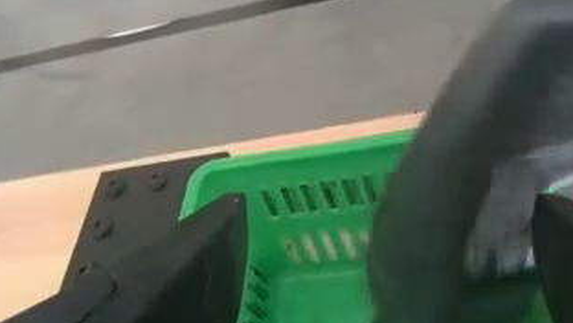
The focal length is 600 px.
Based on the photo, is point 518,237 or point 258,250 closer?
point 518,237

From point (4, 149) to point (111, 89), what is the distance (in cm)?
37.6

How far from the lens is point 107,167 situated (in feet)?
0.937

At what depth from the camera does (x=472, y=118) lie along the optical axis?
101 mm

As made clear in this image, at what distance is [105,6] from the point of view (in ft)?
7.626

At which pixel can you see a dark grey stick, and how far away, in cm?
(493,199), 10.9 cm

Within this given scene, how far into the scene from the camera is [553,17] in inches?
3.61

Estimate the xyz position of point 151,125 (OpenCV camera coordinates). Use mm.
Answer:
(-387, -107, 1770)

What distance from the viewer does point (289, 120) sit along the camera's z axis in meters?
1.581

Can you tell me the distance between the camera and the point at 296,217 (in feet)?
0.680

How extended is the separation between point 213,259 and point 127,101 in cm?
187.3

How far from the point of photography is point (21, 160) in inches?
74.68

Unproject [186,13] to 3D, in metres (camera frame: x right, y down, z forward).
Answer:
(-0.348, -0.521, 2.097)

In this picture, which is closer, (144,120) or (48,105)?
(144,120)

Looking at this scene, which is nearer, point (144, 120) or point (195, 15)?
point (144, 120)

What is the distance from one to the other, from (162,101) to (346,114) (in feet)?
2.001

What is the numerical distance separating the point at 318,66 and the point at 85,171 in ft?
4.633

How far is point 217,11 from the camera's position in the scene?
2.022m
